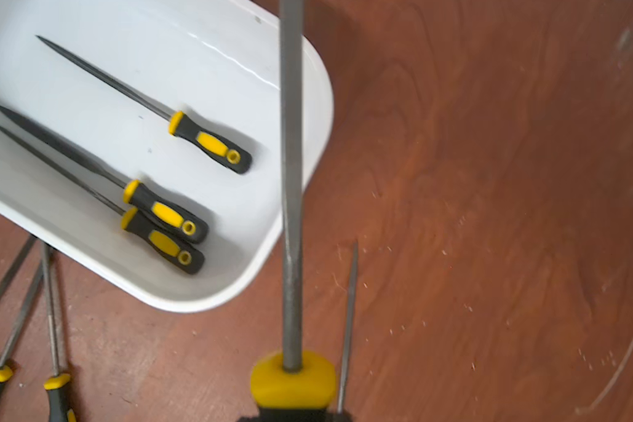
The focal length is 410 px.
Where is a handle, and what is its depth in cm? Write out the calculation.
Pixel: (210, 143)
Endpoints: (170, 118), (249, 167)
Size in the image = √((249 - 170)² + (167 - 118)²) = 93 px
Real size ≈ 6.0 cm
Depth = focal length × real size / size in the image = 410 × 6.0 / 93 = 26.5 cm
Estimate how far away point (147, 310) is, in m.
0.288
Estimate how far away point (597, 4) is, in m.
0.299
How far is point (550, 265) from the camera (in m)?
0.295
